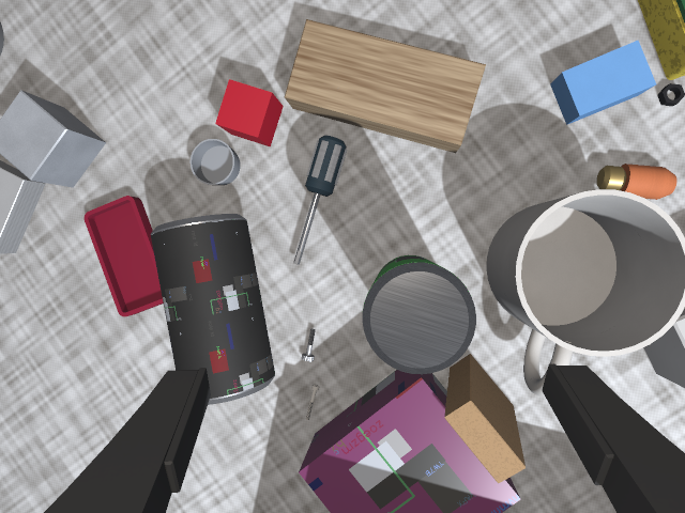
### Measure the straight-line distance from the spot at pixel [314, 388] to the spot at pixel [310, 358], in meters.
about 0.024m

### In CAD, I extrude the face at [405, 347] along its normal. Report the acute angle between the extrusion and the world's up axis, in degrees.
about 0°

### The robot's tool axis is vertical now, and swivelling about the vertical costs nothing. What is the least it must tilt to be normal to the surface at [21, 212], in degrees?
about 90°

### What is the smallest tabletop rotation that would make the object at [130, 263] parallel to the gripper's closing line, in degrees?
about 70°

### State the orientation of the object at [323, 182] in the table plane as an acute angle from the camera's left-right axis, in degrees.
about 73°

